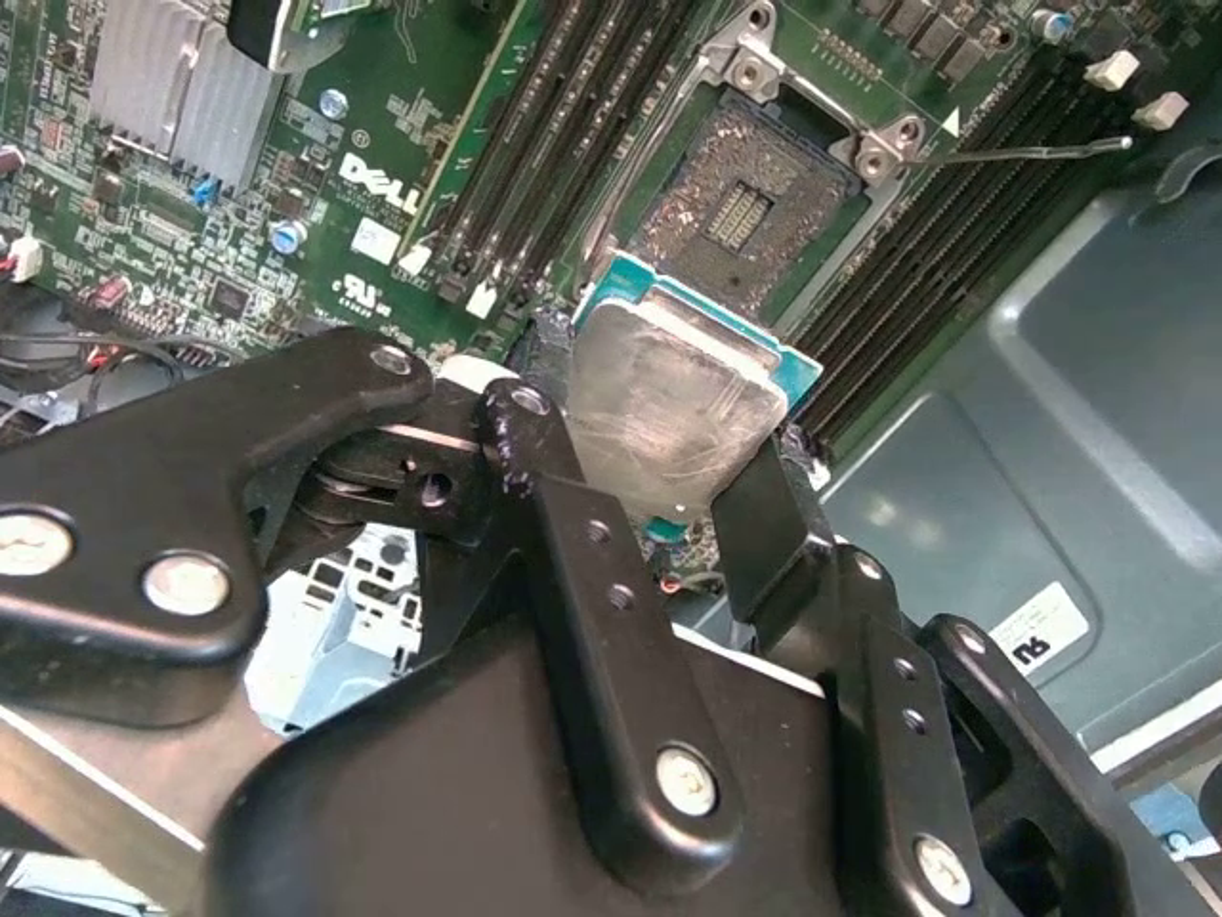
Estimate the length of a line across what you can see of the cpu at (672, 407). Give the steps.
Actual span: about 4.1 cm
Edge pixels: (573, 346), (751, 455)
Apparent span = sqrt((751 - 573)^2 + (455 - 346)^2) = 209 px
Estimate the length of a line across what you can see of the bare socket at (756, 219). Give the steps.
Actual span: about 4.7 cm
Edge pixels: (678, 169), (802, 249)
Apparent span = sqrt((802 - 678)^2 + (249 - 169)^2) = 148 px
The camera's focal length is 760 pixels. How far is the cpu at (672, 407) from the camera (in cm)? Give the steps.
Distance from the camera = focal length * actual span / apparent span = 760 * 4.1 / 209 = 14.9 cm
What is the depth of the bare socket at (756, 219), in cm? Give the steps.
Distance from the camera = focal length * actual span / apparent span = 760 * 4.7 / 148 = 24.1 cm
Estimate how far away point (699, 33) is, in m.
0.21
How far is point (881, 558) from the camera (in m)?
0.25
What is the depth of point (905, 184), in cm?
23.2
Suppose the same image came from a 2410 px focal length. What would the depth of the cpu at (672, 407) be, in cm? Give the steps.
Distance from the camera = focal length * actual span / apparent span = 2410 * 4.1 / 209 = 47.3 cm
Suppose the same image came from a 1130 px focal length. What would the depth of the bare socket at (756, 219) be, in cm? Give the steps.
Distance from the camera = focal length * actual span / apparent span = 1130 * 4.7 / 148 = 35.9 cm
